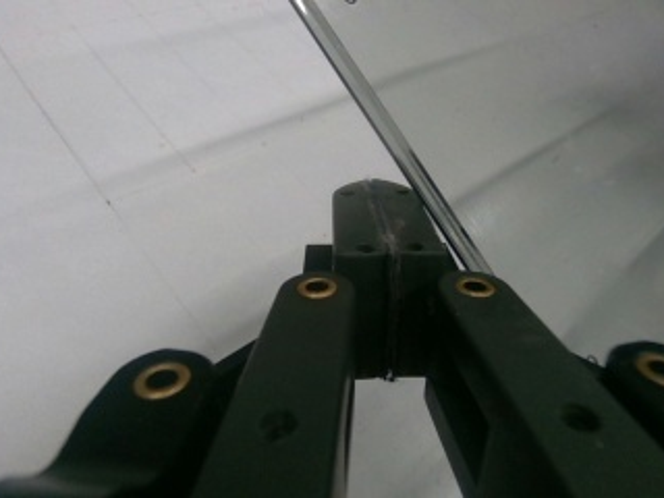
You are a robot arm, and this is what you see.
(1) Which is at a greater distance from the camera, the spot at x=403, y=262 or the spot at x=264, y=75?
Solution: The spot at x=264, y=75, it's more distant.
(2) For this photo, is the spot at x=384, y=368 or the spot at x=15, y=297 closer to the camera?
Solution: The closer one is the spot at x=384, y=368.
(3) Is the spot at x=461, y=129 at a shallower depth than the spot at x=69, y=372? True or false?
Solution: false
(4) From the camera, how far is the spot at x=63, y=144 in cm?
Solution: It's 16.0 cm away.
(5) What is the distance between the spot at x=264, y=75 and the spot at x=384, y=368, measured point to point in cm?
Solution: They're about 16.0 cm apart.
